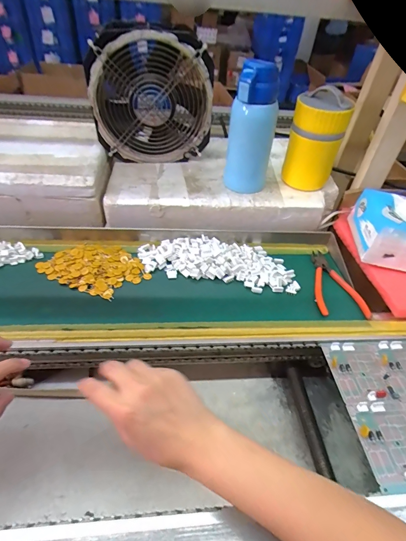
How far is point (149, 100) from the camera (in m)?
0.529
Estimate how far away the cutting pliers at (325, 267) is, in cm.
50.8
